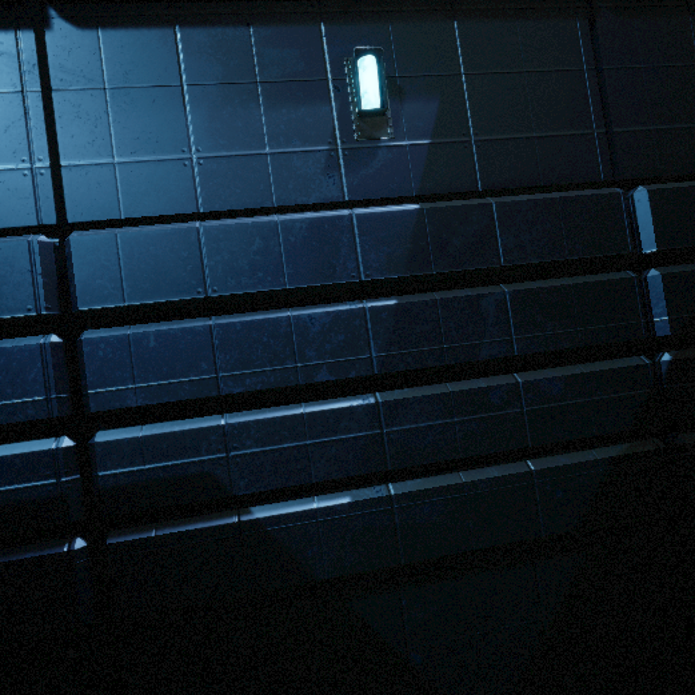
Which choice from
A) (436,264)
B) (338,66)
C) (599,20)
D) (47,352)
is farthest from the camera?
(599,20)

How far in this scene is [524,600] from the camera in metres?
4.44

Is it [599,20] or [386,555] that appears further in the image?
[599,20]

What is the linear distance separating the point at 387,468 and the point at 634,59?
5.60 metres

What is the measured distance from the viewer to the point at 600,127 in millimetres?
5258

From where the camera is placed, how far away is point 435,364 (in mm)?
4356

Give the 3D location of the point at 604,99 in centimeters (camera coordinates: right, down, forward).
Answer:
(300, -287, 536)

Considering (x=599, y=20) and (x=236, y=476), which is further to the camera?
(x=599, y=20)

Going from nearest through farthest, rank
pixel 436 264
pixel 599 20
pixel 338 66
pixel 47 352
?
1. pixel 47 352
2. pixel 436 264
3. pixel 338 66
4. pixel 599 20

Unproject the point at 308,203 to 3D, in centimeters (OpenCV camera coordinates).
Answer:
(-41, -148, 455)

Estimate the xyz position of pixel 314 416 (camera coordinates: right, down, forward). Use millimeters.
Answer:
(-327, 687, 4083)

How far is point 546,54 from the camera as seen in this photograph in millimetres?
5247

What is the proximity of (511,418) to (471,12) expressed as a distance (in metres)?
4.54

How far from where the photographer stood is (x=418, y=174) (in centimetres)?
480

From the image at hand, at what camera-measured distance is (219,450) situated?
3897 millimetres

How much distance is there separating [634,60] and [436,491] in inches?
218

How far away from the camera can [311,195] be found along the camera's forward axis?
4570 mm

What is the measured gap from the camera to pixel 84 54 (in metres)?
4.35

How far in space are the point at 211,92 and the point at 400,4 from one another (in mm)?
2333

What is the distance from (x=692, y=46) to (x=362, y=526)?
6853mm

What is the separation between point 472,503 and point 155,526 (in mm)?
3079

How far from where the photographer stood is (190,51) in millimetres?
4537

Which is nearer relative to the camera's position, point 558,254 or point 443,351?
point 443,351
